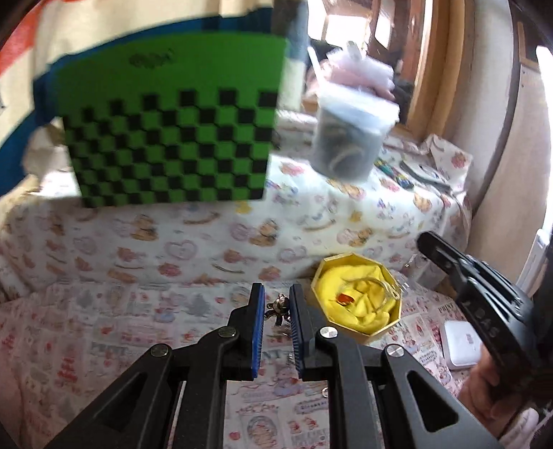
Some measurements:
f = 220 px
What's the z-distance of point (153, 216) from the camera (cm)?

19.2 cm

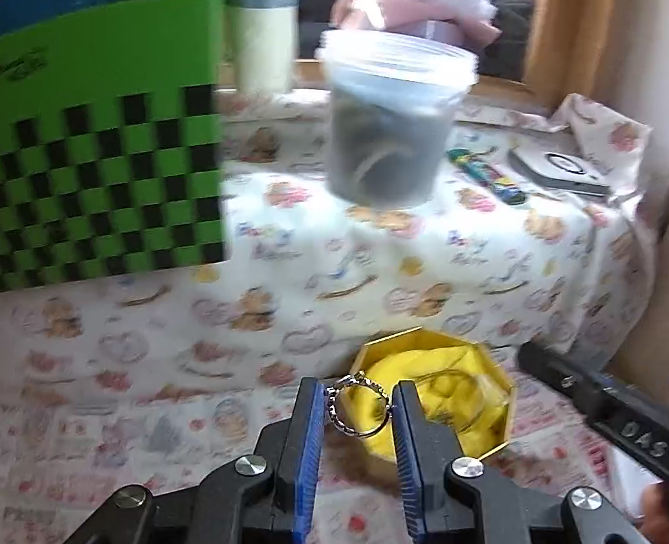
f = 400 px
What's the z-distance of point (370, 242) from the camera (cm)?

24.0 cm

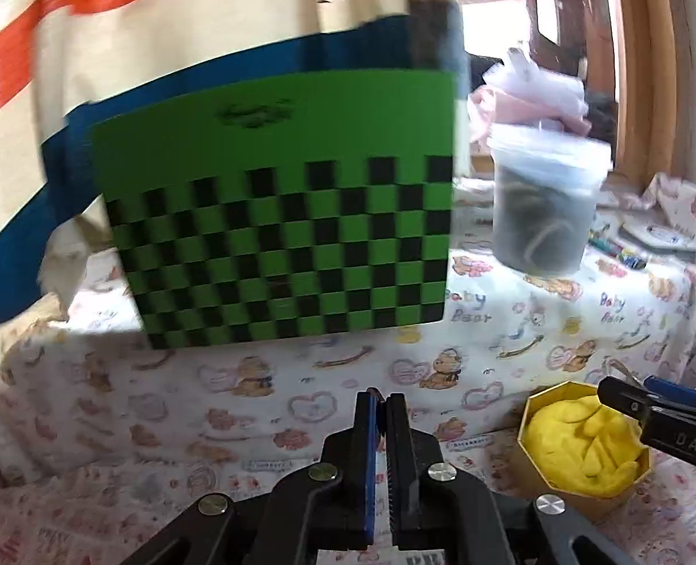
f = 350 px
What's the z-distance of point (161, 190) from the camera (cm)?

14.0 cm

